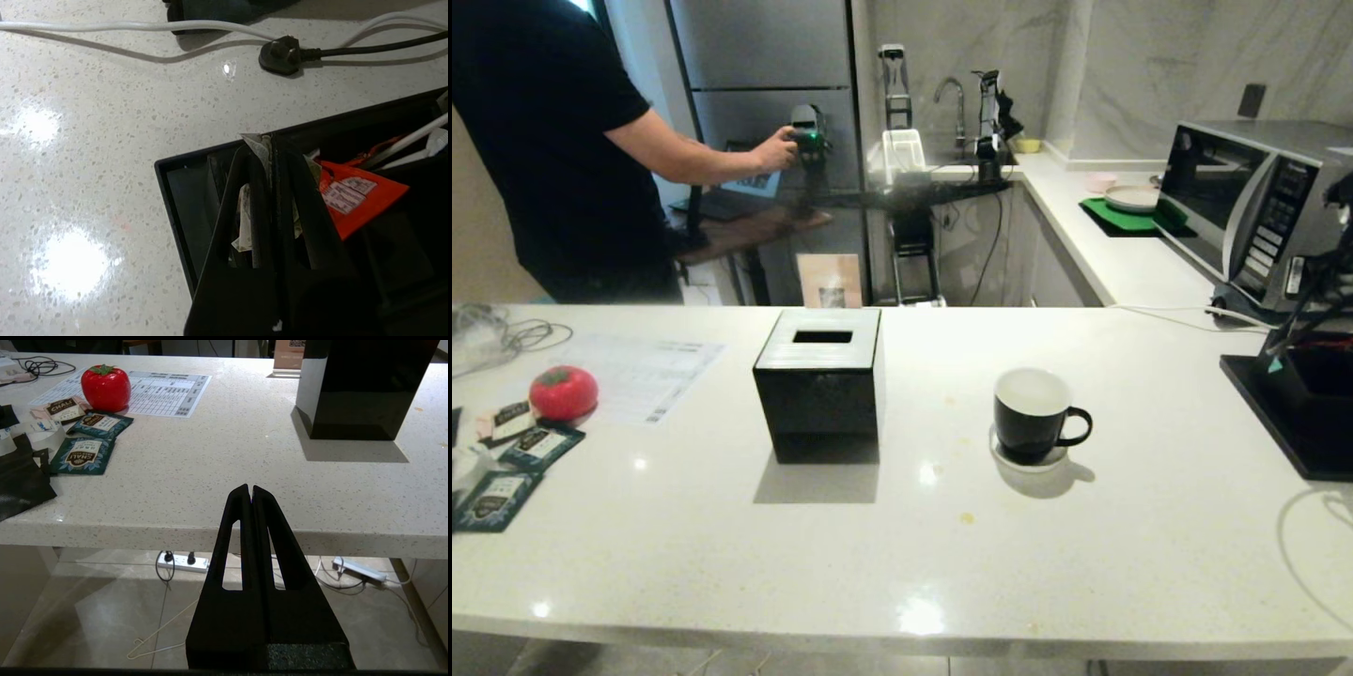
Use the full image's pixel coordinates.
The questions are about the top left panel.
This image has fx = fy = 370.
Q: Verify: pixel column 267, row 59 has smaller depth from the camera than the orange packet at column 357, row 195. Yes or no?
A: No.
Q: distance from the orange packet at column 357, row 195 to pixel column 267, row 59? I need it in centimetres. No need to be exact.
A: I get 19 cm.
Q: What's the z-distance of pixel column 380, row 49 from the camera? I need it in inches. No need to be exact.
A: Somewhere near 14 in.
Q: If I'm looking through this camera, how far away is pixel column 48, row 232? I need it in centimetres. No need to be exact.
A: Maybe 28 cm.
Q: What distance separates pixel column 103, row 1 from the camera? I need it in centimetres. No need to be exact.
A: Somewhere near 36 cm.
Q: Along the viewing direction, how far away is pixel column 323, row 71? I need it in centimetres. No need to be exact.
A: Pixel column 323, row 71 sits about 36 cm away.
